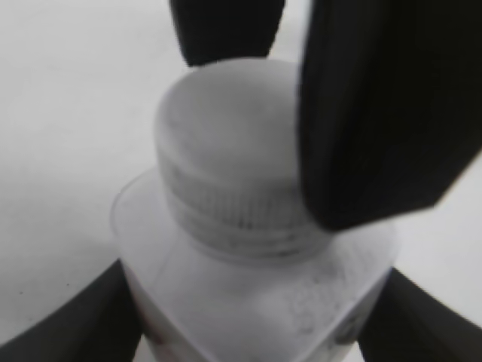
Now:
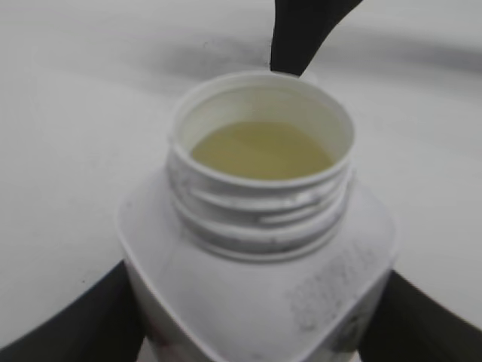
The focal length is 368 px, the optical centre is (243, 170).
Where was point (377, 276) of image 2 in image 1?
on the gripper
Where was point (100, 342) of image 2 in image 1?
on the gripper
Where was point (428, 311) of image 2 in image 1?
on the gripper
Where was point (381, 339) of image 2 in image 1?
on the gripper
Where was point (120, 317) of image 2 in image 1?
on the gripper
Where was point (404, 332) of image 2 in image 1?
on the gripper
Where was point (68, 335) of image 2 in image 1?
on the gripper
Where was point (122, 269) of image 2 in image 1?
on the gripper
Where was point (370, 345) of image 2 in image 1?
on the gripper
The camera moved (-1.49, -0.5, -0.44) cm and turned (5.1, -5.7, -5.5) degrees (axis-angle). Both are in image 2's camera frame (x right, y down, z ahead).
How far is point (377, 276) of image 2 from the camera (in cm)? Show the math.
Match in image 1: it moves with the camera, so can't triangulate
Depth by eye ≈ 9.9 cm
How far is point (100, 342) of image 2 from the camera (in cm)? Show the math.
Match in image 1: it moves with the camera, so can't triangulate
Depth by eye ≈ 8.1 cm
